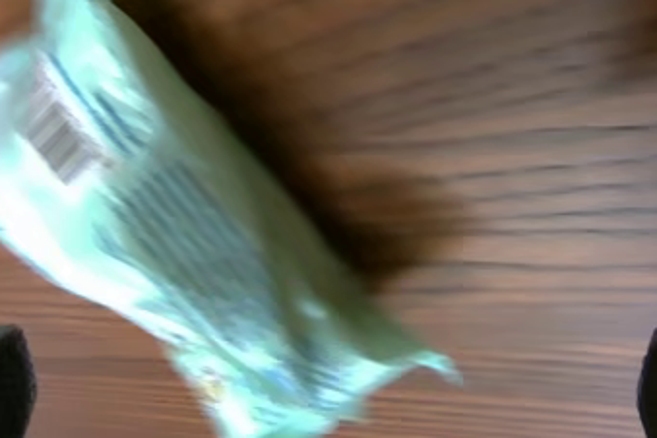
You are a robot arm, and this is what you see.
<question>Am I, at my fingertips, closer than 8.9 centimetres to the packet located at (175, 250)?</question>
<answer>yes</answer>
